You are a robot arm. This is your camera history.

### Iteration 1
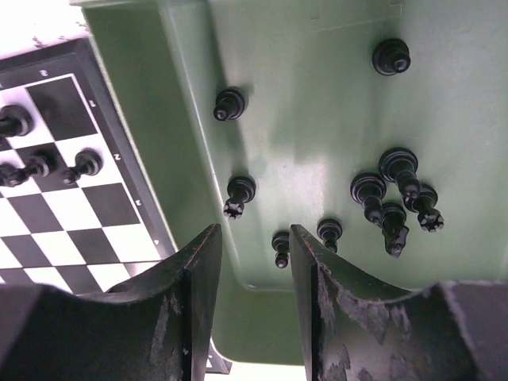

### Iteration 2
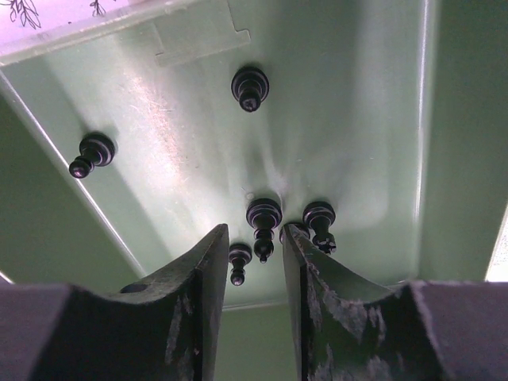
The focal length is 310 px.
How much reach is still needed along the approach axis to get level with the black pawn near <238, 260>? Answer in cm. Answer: 0.8 cm.
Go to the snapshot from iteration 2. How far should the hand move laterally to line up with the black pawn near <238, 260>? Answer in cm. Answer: About 0.9 cm to the left, I think.
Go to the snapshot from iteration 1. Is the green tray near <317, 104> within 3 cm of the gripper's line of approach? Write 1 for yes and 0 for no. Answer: 0
